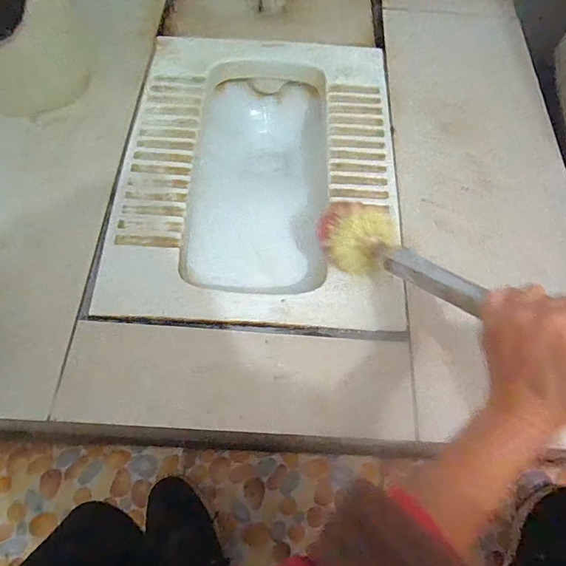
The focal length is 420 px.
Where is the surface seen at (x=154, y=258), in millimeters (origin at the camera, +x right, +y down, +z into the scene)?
(-172, -32, 563)

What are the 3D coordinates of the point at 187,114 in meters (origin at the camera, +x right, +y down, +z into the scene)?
(-0.156, -0.275, 0.686)

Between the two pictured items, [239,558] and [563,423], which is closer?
[563,423]

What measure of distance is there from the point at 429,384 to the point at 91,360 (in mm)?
408

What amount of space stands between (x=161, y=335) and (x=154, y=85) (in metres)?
0.447

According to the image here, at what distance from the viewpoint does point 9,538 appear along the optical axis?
0.593 metres

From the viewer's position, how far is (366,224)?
1.686 feet

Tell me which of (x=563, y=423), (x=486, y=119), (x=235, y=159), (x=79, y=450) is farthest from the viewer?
(x=235, y=159)

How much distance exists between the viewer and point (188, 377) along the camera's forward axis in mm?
505

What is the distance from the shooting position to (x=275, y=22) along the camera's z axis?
2.692 ft

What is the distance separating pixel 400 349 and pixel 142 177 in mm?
438

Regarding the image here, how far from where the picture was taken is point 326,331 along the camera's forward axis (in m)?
0.531

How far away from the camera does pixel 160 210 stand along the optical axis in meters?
0.601

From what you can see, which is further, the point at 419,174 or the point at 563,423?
the point at 419,174

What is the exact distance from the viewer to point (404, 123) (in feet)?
2.274

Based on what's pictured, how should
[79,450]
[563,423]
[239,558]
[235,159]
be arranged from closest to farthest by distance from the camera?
[563,423] < [239,558] < [79,450] < [235,159]

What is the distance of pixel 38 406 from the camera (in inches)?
18.64

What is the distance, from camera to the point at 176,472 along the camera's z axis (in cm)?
61.6

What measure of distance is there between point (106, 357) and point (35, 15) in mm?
505

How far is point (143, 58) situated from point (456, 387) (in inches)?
27.94

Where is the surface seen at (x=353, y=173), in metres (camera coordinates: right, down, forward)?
(0.108, -0.168, 0.645)

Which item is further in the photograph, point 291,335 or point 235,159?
point 235,159

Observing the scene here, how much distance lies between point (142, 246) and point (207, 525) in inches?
15.45
